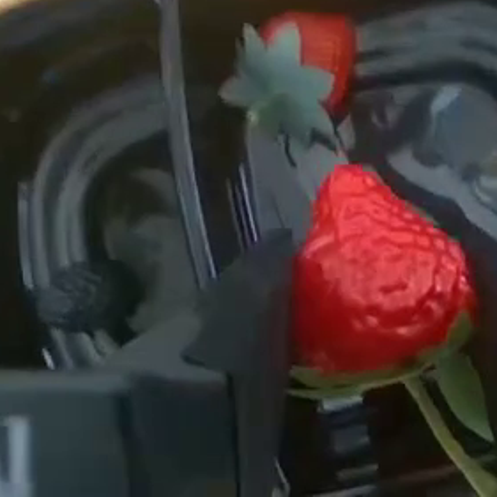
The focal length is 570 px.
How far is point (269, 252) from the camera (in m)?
0.095
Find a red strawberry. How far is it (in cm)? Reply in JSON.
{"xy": [381, 273], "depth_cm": 9.1}
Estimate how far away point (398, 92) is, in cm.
17.3
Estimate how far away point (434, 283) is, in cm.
9.0
